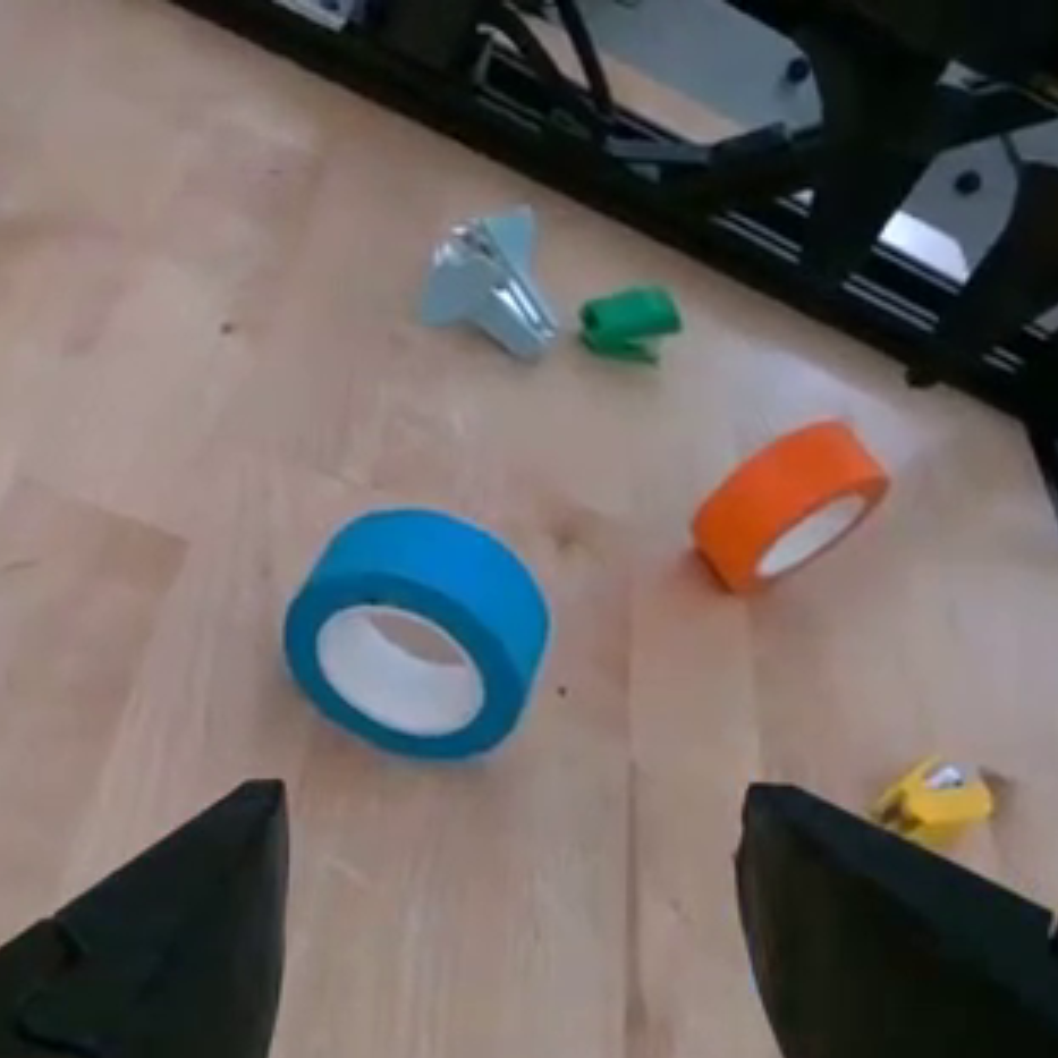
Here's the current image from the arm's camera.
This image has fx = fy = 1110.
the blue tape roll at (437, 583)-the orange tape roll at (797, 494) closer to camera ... blue tape roll
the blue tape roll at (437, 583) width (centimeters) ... 6
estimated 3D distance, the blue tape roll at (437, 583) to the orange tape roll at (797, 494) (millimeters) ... 157
